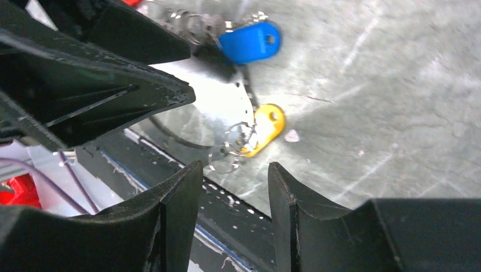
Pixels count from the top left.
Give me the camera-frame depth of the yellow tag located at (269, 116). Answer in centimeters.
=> The yellow tag located at (269, 116) sits 16.9 cm from the camera.
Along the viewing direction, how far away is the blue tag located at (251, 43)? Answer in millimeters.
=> The blue tag located at (251, 43) has a depth from the camera of 156 mm.
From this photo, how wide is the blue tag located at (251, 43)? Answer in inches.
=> The span of the blue tag located at (251, 43) from edge to edge is 0.9 in.
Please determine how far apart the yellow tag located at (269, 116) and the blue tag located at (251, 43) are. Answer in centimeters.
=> The direct distance between the yellow tag located at (269, 116) and the blue tag located at (251, 43) works out to 4.9 cm.
